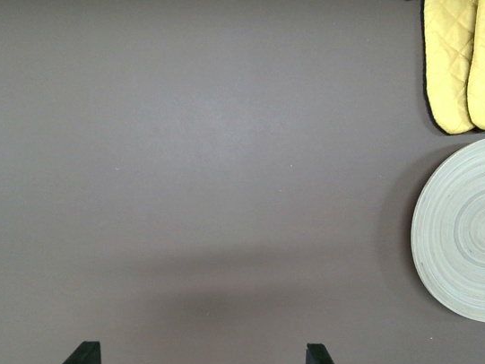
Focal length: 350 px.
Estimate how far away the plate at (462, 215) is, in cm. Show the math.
Actual size ≈ 26.9 cm
Opposite edges: (461, 149), (461, 315)
Size in pixels = 315 − 149 = 166 px
Depth = focal length × actual size ÷ size in pixels = 350 × 26.9 ÷ 166 = 56.7 cm
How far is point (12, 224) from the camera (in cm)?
56.4
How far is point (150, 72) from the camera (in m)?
0.54
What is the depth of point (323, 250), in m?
0.57
